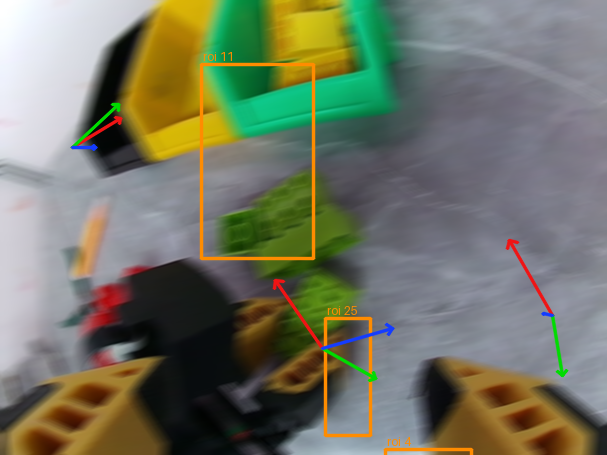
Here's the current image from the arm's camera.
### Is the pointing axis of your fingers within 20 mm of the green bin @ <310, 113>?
No

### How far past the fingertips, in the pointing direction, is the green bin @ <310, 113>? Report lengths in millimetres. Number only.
167

